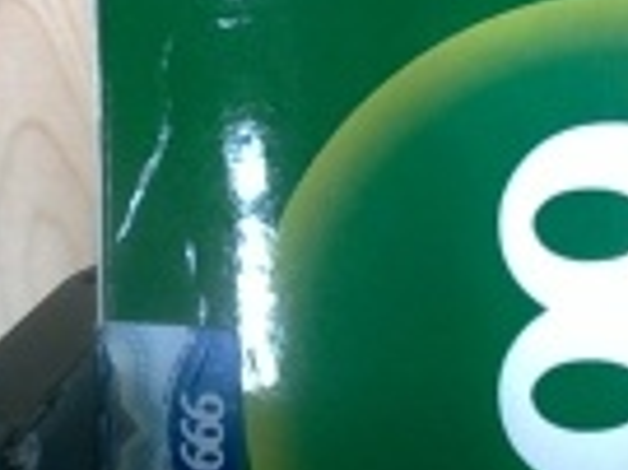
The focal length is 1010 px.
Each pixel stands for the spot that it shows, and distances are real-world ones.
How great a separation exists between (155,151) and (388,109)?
1.7 cm

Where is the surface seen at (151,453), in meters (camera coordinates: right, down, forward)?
(-0.012, 0.016, 0.079)

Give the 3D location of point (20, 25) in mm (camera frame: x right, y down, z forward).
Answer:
(-65, -48, 249)

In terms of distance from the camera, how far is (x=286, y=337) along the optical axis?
7.5 centimetres

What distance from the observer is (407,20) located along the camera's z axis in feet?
0.236

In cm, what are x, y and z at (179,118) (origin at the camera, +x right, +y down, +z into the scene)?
(-0.9, -0.8, 7.6)

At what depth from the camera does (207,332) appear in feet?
0.252

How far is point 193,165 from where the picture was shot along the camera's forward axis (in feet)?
0.249

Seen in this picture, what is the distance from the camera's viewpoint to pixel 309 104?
7.3cm

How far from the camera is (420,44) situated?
72 mm

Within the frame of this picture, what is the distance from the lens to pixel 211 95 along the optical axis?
0.245 feet

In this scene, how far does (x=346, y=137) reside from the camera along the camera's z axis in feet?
0.240

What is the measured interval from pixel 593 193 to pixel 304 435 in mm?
28

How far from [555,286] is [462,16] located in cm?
2.0

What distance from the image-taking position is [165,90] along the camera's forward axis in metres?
0.076
